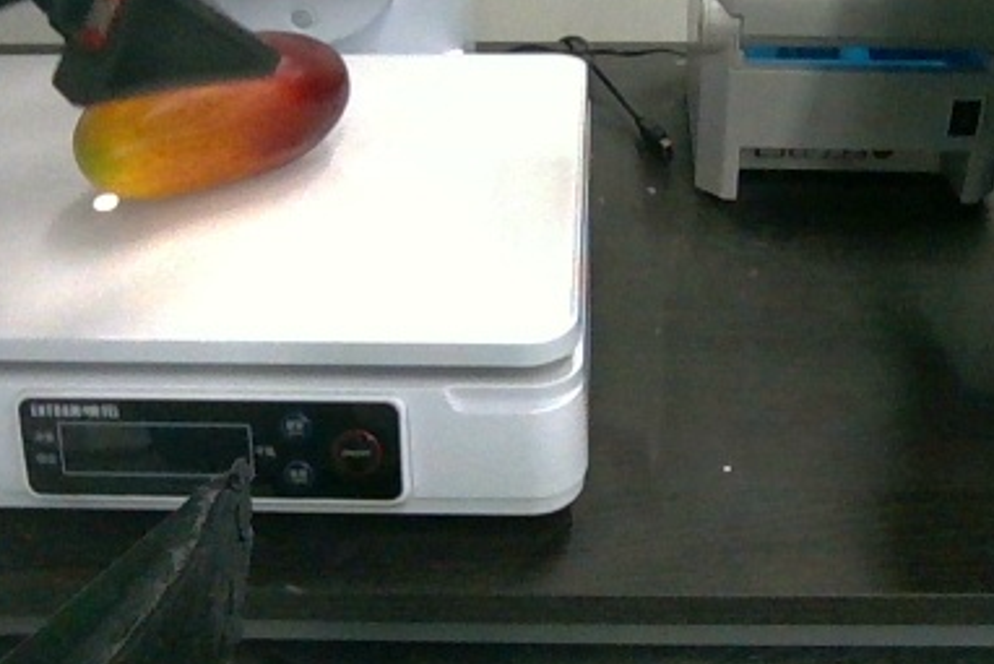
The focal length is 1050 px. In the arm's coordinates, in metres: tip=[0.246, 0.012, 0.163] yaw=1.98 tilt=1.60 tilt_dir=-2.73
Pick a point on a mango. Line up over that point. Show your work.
Mango: at (212, 121)
Spot straight below the gripper: below the image
Error right in the image ~ -0.151 m
Error up in the image ~ 0.300 m
Image right, in the arm's axes = (cos(yaw), sin(yaw)) = (cos(1.98), sin(1.98)) = (-0.398, 0.917)
Image up, in the arm's axes = (-sin(yaw), cos(yaw)) = (-0.917, -0.398)
Move = error right * image right + error up * image up = -0.151 * (-0.398, 0.917) + 0.300 * (-0.917, -0.398) = (-0.215, -0.258) m
Goal = tip + move = (0.246, 0.012) + (-0.215, -0.258) = (0.031, -0.246) m
Distance to move = sqrt((-0.215)**2 + (-0.258)**2) = 0.336 m
Already lined up (within 0.02 m)? 0.336 >= 0.02, so no
